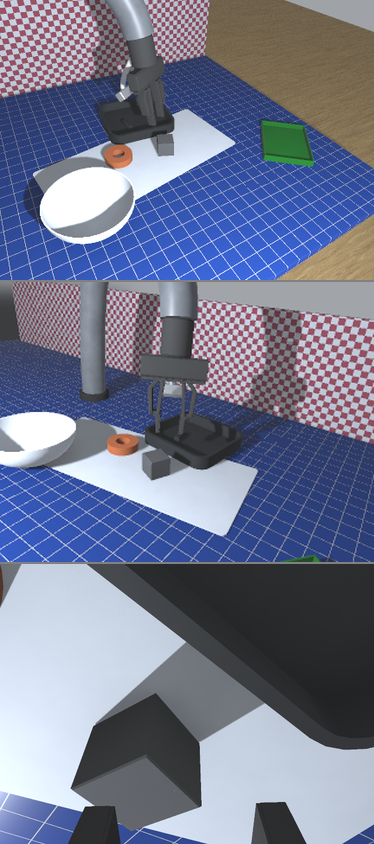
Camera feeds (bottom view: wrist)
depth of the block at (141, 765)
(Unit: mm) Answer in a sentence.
The z-distance from the camera to the block at (141, 765) is 123 millimeters.
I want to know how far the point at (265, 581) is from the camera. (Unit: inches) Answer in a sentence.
From where the picture was taken, the point at (265, 581) is about 4.6 inches away.
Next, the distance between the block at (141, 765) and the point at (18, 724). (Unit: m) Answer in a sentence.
The distance separating the block at (141, 765) and the point at (18, 724) is roughly 0.087 meters.
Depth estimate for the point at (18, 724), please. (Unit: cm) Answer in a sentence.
The z-distance from the camera to the point at (18, 724) is 16.7 centimeters.
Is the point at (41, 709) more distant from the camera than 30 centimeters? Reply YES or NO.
NO
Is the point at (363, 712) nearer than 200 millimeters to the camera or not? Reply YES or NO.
YES
